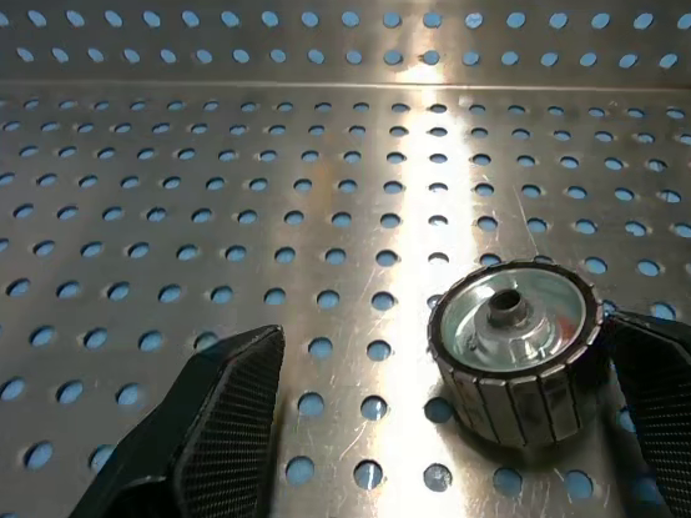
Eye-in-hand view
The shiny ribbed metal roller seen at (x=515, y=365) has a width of 0.03 m.
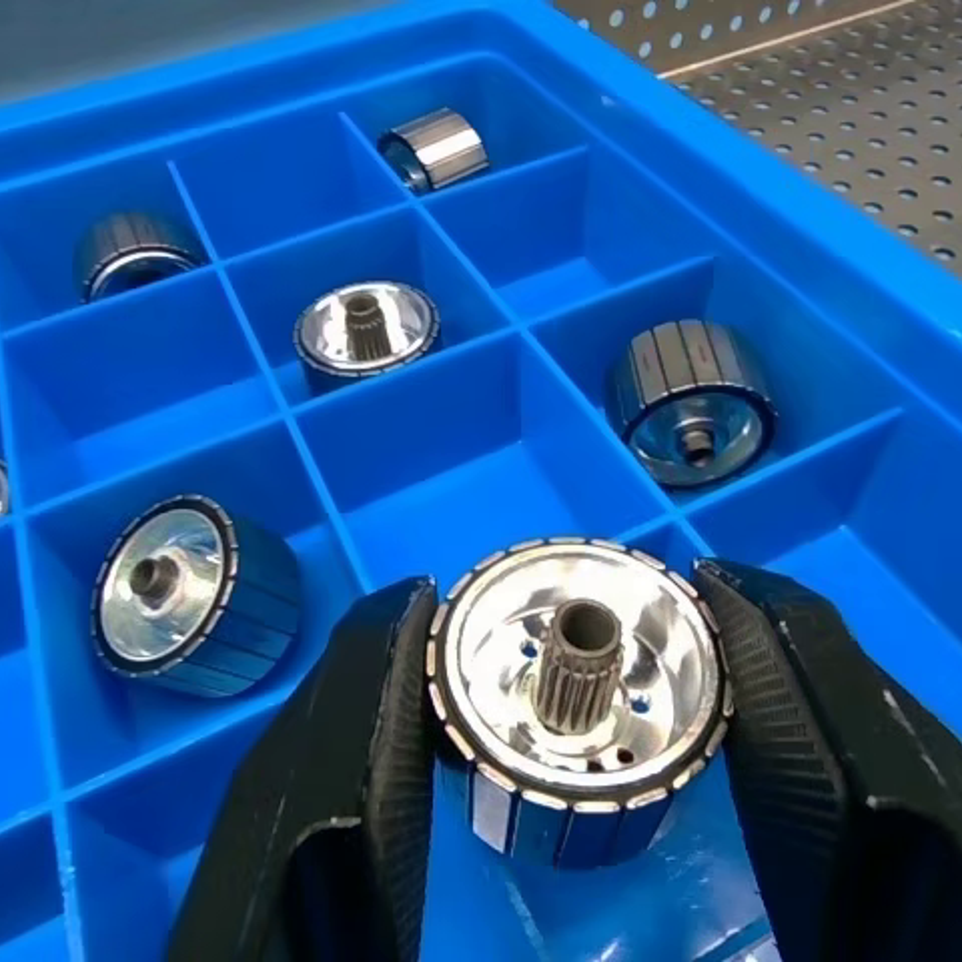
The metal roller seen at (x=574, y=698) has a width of 0.03 m.
